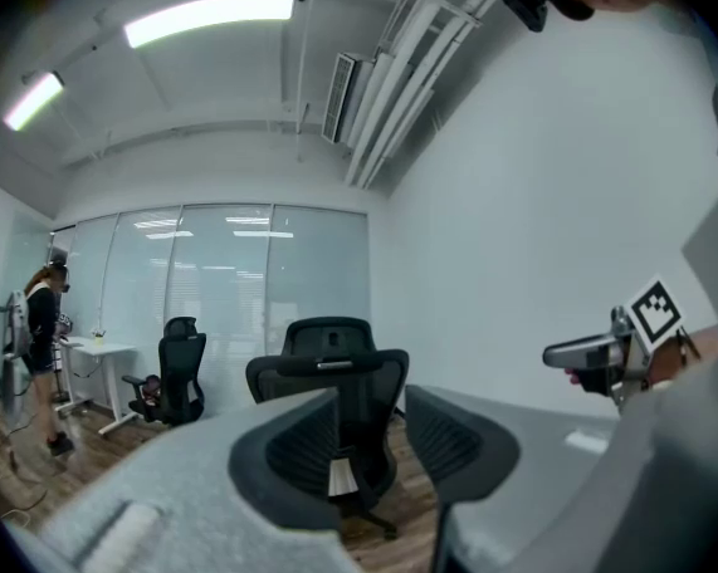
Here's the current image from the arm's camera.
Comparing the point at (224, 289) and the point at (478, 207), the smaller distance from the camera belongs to the point at (478, 207).
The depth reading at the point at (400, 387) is 25 in.
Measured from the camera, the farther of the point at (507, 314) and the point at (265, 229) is the point at (265, 229).
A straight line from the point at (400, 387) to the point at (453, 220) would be 48 in long.
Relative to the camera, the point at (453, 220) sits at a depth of 51 in.
